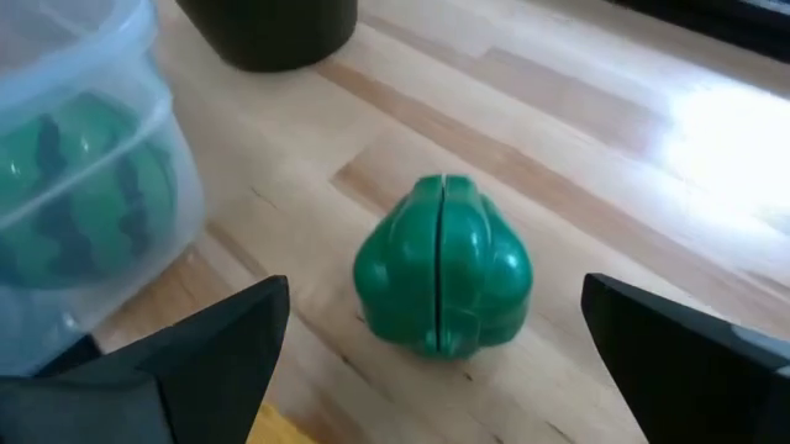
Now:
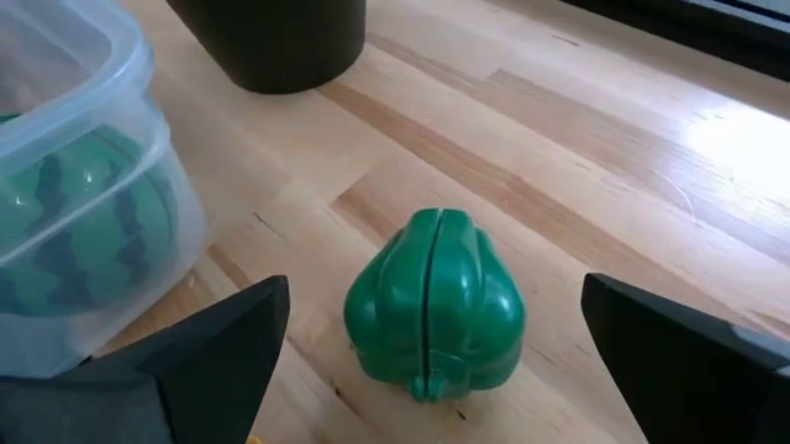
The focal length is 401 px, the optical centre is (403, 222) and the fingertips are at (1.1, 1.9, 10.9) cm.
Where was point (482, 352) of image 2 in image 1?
[492, 306]
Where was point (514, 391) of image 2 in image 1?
[518, 352]
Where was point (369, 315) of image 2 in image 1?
[380, 276]
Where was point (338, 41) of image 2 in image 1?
[331, 20]
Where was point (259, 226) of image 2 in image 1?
[258, 201]
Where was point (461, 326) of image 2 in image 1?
[472, 281]
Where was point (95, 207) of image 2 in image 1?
[96, 172]
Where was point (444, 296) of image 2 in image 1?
[455, 253]
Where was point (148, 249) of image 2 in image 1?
[150, 220]
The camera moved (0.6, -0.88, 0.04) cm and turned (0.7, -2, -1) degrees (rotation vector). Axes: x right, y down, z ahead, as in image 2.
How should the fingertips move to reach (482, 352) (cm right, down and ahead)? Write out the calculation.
Match in image 1: (492, 306)
Lens distortion: small
With the camera's turn undone = (492, 306) rotated by (-0.7, 2, 1) degrees = (506, 314)
Shift in y = 314 - 352 = -38 px
Pixels from centre = 314 - 222 = 92 px
Depth = (focal length · move down - pixels from centre · move ahead) / shift = (401 · (-0.88) - 92 · 0.04) / (-38) = (-352.88 - 3.68) / (-38) = -356.56 / (-38) = 9.4 cm
Right of the camera = (x - centre x) · depth / focal length = (482 - 403) · 9.4 / 401 = 1.9 cm
Down from the camera = (y - centre y) · depth / focal length = (352 - 222) · 9.4 / 401 = 3.0 cm
From the fingertips = (right, down, depth) - fingertips = (1.9, 3.0, 9.4) - (1.1, 1.9, 10.9) = (0.8, 1.1, -1.5) cm
Would closing now pinch that exact spot? yes
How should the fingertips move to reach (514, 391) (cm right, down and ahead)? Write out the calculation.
Match in image 1: (518, 352)
Lens distortion: small
With the camera's turn undone = (518, 352) rotated by (-0.7, 2, 1) degrees = (531, 361)
Shift in y = 361 - 391 = -30 px
Pixels from centre = 361 - 222 = 139 px
Depth = (focal length · move down - pixels from centre · move ahead) / shift = (401 · (-0.88) - 139 · 0.04) / (-30) = (-352.88 - 5.56) / (-30) = -358.44 / (-30) = 11.9 cm
Right of the camera = (x - centre x) · depth / focal length = (514 - 403) · 11.9 / 401 = 3.3 cm
Down from the camera = (y - centre y) · depth / focal length = (391 - 222) · 11.9 / 401 = 5.0 cm
From the fingertips = (right, down, depth) - fingertips = (3.3, 5.0, 11.9) - (1.1, 1.9, 10.9) = (2.2, 3.1, 1.0) cm
Would closing now pinch that exact spot? no
